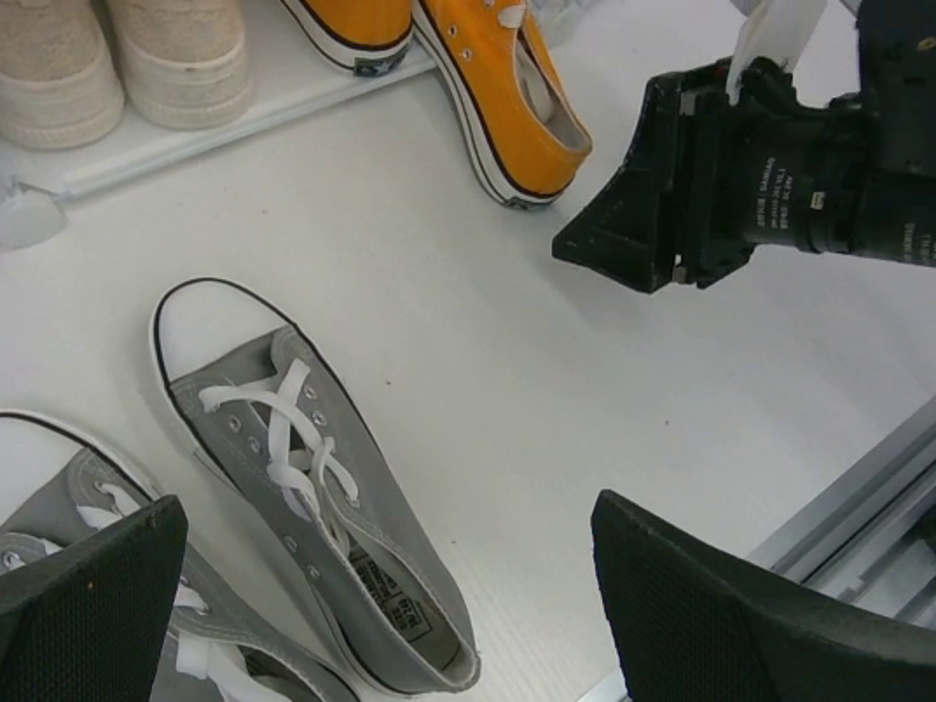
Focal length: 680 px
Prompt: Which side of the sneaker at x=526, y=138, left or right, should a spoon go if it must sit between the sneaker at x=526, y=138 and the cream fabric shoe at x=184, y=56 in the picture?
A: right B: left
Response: B

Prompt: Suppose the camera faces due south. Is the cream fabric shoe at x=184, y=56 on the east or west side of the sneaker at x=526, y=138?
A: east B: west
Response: A

